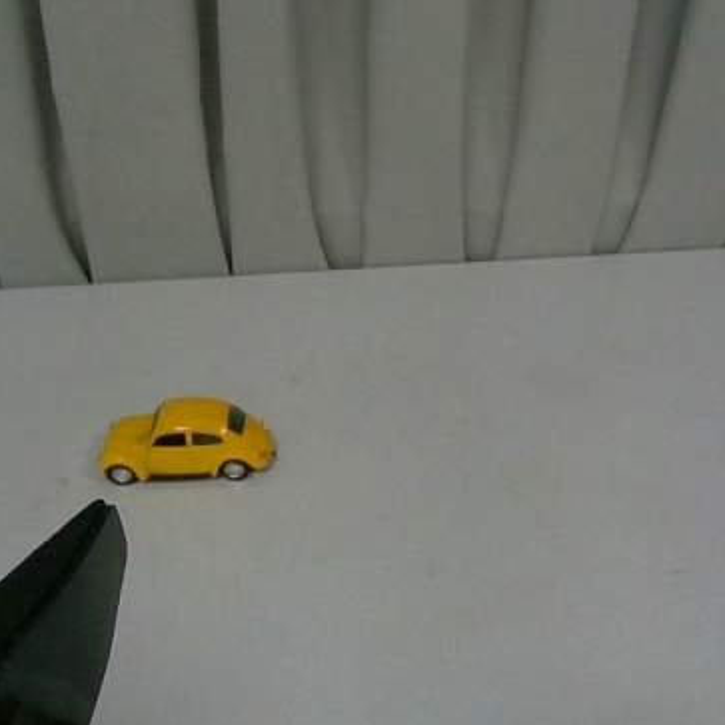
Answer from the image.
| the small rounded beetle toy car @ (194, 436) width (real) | 4.7 cm |
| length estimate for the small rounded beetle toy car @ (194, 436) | 10.1 cm |
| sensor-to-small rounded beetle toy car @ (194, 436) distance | 46.7 cm |
